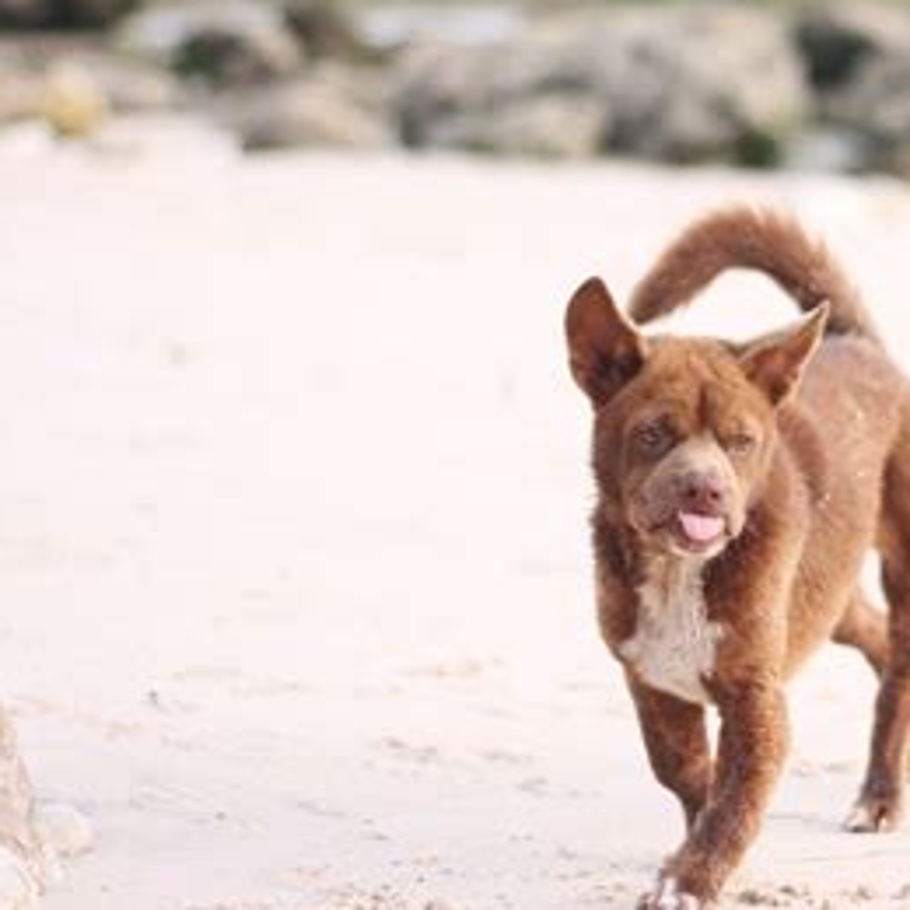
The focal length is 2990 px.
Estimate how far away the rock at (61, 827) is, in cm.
633.2
